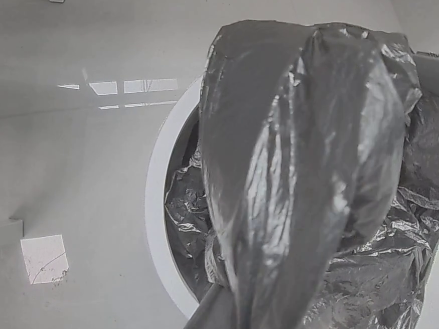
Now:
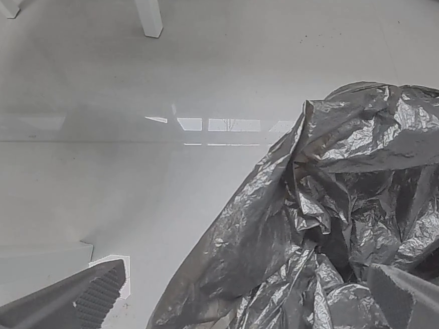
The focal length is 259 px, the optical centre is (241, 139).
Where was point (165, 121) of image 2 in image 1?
[77, 88]
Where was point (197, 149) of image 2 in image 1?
[114, 112]
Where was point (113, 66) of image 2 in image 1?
[18, 37]
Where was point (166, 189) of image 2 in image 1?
[85, 154]
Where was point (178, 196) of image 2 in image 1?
[97, 160]
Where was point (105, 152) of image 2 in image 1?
[20, 126]
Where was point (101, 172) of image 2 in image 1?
[19, 146]
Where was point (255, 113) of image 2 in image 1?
[164, 72]
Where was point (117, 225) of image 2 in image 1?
[42, 197]
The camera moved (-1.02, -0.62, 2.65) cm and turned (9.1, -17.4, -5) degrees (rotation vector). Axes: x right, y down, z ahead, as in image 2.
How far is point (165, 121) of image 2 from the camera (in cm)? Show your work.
Same point in image 1: (77, 88)
Lens distortion: too large to triangulate
Depth ≈ 38.3 cm
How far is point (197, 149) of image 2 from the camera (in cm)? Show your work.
Same point in image 1: (114, 112)
Lens distortion: too large to triangulate
Depth ≈ 37.6 cm
